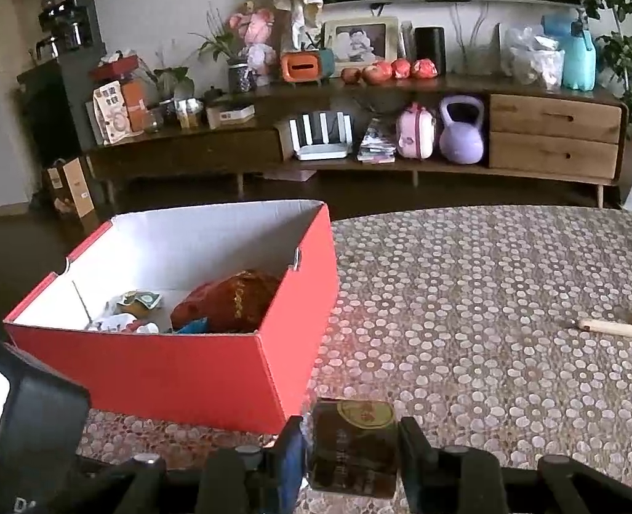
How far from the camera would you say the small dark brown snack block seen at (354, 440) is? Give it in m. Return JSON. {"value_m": 0.120}
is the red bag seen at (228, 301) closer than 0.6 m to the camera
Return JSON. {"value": true}
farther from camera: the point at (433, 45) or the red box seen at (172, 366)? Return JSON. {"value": "point at (433, 45)"}
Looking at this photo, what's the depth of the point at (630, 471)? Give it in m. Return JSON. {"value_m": 0.257}
